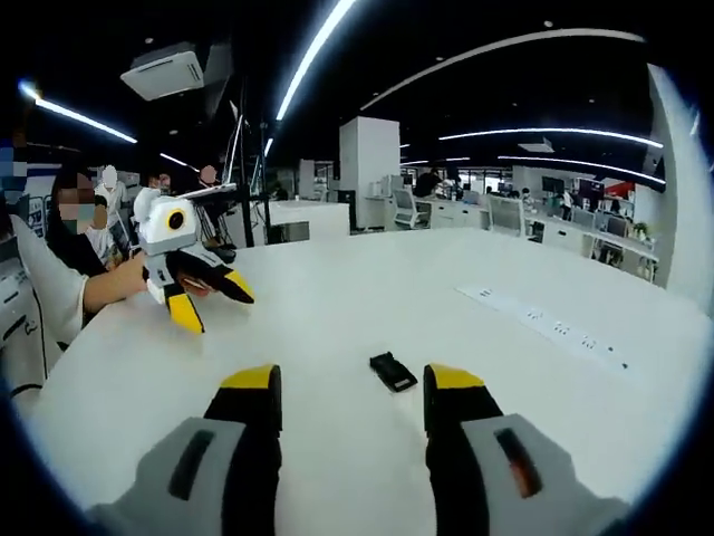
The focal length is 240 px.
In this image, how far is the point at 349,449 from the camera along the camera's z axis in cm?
10.7

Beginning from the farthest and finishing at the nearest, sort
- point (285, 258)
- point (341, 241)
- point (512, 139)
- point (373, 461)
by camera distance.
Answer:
1. point (512, 139)
2. point (341, 241)
3. point (285, 258)
4. point (373, 461)

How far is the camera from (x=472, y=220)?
2.52 meters

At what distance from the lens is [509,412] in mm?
115

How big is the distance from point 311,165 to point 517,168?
198.91 inches

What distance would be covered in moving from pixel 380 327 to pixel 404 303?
6.4 centimetres

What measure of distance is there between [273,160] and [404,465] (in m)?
6.04

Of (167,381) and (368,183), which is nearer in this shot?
(167,381)

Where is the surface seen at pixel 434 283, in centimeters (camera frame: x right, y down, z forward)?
(12.1, 2.3, 34.6)

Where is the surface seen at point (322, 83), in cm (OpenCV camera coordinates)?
(-56.1, -319.4, 312.8)

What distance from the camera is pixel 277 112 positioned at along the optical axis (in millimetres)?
3991

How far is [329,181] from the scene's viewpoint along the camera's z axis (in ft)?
18.64

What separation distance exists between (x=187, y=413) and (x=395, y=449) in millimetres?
144

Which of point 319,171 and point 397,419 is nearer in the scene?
point 397,419

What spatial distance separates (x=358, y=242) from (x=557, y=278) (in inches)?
19.29

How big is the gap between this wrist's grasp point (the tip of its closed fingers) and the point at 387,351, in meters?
0.08

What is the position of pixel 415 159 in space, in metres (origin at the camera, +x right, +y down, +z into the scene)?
(1.609, -2.920, 5.707)

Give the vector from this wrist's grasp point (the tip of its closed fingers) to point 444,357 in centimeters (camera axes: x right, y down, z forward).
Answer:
(6.6, 2.2, 5.6)

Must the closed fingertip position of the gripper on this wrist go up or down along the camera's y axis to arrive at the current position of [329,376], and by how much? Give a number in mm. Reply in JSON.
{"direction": "down", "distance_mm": 29}

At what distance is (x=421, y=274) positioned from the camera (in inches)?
15.08

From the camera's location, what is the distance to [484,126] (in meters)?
3.93

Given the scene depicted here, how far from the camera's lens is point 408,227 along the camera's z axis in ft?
11.33

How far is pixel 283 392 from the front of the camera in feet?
0.49

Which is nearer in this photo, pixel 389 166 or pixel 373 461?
pixel 373 461

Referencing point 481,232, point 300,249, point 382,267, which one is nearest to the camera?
point 382,267

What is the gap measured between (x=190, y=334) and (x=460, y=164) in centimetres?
645.5

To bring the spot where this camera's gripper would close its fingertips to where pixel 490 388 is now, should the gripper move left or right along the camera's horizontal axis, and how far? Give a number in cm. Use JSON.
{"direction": "right", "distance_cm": 9.2}
